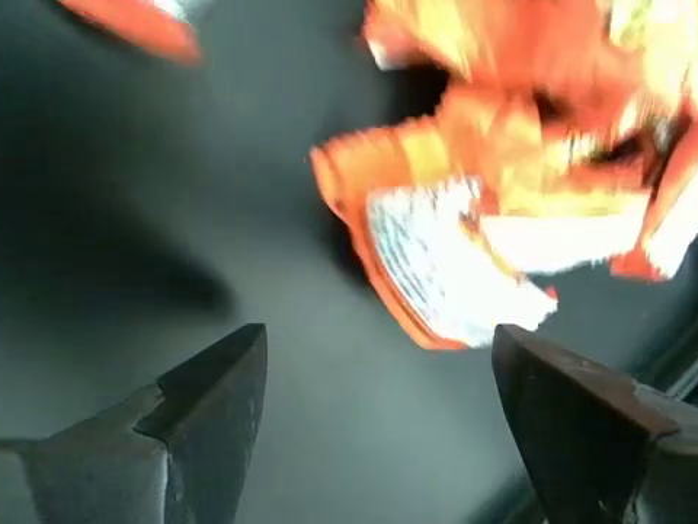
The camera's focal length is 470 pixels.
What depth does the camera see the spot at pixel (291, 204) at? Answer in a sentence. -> Its depth is about 11.4 cm.
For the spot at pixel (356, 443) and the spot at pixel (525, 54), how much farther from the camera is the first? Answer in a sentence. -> It's 6.5 cm farther away.
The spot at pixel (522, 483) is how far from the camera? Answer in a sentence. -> The depth is 23.9 cm.
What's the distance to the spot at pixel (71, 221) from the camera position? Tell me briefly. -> Somewhere near 9.0 cm.
